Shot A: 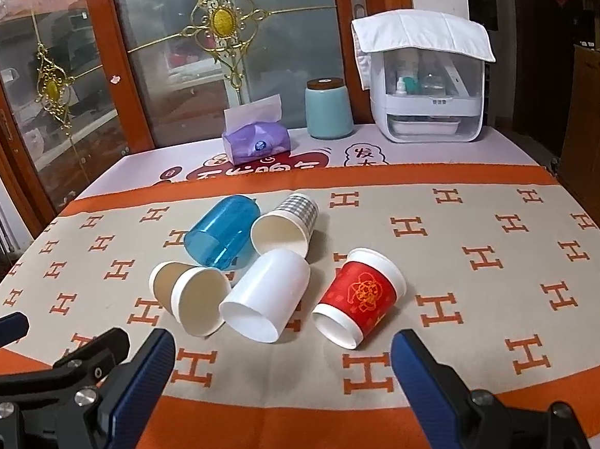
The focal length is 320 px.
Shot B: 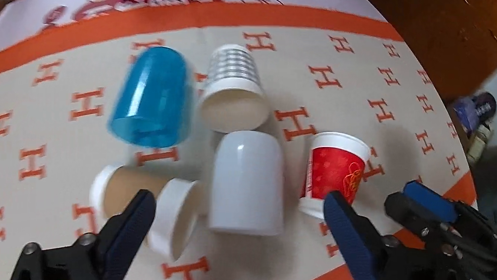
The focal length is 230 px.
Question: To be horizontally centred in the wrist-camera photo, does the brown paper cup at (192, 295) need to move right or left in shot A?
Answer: right

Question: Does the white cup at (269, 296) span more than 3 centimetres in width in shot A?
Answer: yes

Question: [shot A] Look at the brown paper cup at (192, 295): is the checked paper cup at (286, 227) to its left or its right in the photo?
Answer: right

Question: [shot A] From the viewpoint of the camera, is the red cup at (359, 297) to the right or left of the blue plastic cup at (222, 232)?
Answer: right

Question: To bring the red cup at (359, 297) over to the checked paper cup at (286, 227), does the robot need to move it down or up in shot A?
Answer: up

